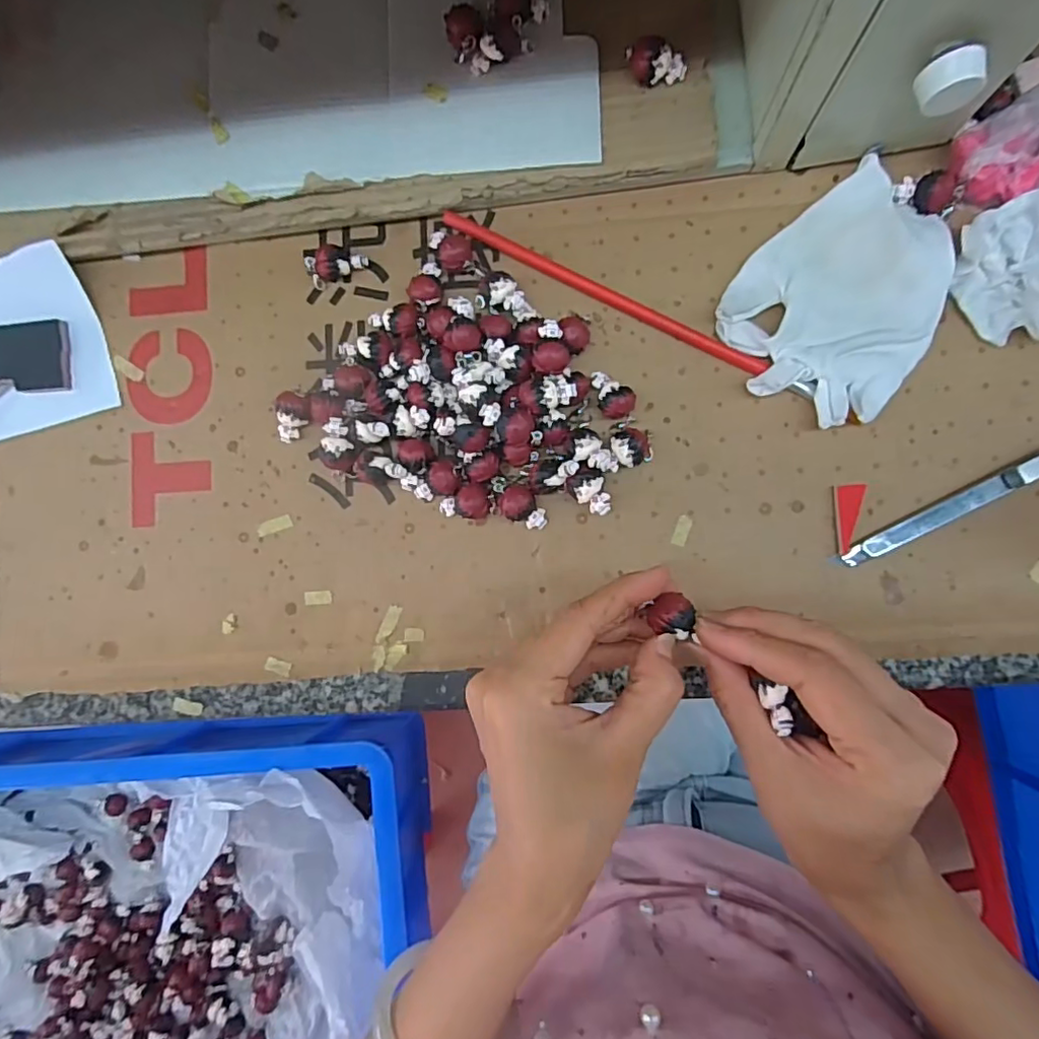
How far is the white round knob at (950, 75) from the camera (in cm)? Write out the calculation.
Edges: (912, 83), (986, 83)
Real size: about 3.3 cm
Apparent size = 986 - 912 = 74 px
Focal length: about 600 px
Distance = focal length * real size / apparent size = 600 * 3.3 / 74 = 26.8 cm
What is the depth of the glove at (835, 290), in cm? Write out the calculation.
Edges: (938, 217), (759, 397)
Real size: about 13.6 cm
Apparent size = sqrt((938 - 759)^2 + (397 - 217)^2) = 254 px
Distance = focal length * real size / apparent size = 600 * 13.6 / 254 = 32.1 cm
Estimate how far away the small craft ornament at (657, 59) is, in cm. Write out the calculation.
Edges: (626, 62), (687, 63)
Real size: about 3.2 cm
Apparent size = sqrt((687 - 626)^2 + (63 - 62)^2) = 61 px
Distance = focal length * real size / apparent size = 600 * 3.2 / 61 = 31.5 cm
